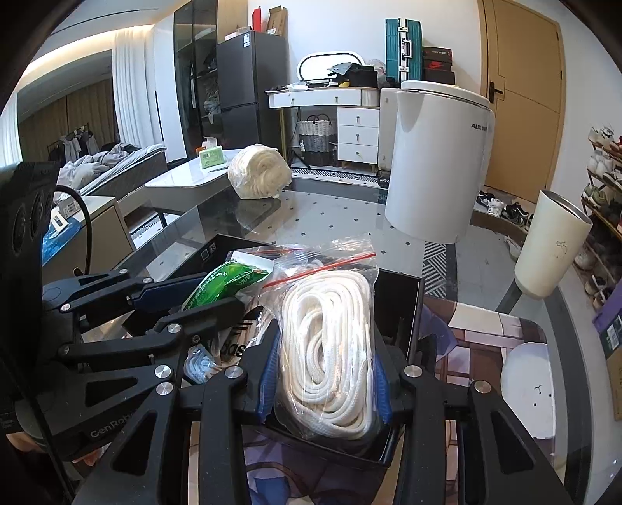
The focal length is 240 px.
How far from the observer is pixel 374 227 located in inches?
13.98

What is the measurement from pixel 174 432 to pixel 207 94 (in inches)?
120.23

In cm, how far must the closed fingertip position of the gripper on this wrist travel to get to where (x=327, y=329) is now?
2.4

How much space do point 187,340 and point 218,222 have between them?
32.0cm

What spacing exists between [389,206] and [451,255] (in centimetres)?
12.7

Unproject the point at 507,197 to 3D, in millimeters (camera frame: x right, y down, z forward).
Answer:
(1761, -692, 1701)

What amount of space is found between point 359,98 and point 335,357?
6.427ft

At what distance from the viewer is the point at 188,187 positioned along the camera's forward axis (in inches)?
32.91

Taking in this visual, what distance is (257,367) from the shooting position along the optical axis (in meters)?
0.082

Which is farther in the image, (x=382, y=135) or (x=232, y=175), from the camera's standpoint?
(x=382, y=135)

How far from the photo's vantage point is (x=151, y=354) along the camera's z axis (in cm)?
8.0

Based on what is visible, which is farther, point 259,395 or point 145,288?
point 145,288

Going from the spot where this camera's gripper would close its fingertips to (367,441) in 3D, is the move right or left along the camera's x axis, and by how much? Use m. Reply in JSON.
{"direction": "right", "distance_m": 0.018}

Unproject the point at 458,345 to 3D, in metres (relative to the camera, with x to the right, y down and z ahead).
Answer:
(0.126, 0.071, 0.189)

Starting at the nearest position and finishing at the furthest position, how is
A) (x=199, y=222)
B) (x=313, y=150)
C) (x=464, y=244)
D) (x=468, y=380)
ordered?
(x=468, y=380) → (x=464, y=244) → (x=199, y=222) → (x=313, y=150)

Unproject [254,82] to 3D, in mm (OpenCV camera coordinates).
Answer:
(-621, -1693, 1603)

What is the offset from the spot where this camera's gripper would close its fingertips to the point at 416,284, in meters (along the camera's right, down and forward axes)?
(0.062, -0.026, 0.023)

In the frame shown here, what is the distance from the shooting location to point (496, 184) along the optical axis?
1.801 meters

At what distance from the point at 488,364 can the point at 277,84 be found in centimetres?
261.2

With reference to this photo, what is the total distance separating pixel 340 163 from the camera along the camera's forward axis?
1.980m

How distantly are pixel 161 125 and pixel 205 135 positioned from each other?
962 millimetres

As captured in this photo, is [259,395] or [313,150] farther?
[313,150]

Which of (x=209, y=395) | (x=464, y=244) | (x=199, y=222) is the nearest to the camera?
(x=209, y=395)

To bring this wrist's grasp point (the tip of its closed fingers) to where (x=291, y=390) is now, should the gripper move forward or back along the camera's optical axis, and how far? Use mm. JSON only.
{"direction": "back", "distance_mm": 37}

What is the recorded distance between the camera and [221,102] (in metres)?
1.851

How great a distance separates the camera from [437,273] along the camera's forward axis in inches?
10.69

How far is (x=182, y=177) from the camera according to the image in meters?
0.965
